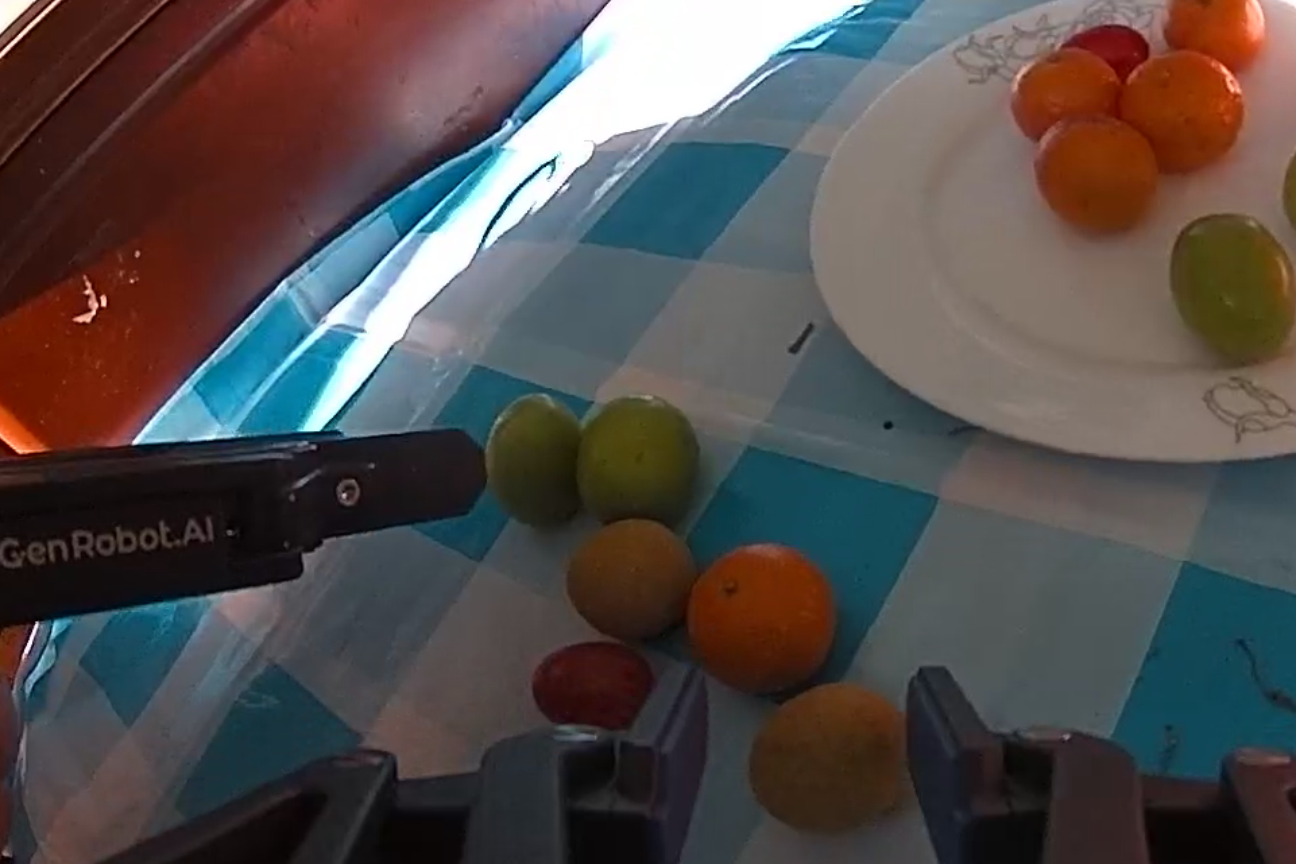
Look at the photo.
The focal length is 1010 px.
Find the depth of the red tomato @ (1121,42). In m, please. ~0.272 m
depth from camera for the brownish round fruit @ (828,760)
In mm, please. ~172 mm
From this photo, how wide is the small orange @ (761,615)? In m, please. ~0.030 m
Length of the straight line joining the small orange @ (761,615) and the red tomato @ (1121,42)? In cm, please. ~20.2 cm
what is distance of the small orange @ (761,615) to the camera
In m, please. ~0.194 m
